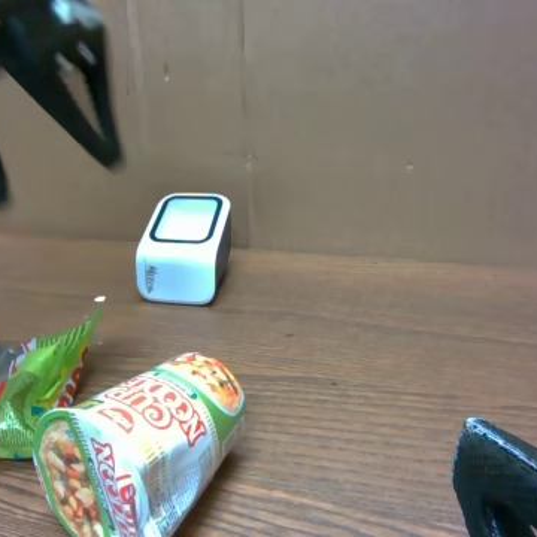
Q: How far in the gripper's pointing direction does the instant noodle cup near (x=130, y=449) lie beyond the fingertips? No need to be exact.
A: Roughly 4 in.
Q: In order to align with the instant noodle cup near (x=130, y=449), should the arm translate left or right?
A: left
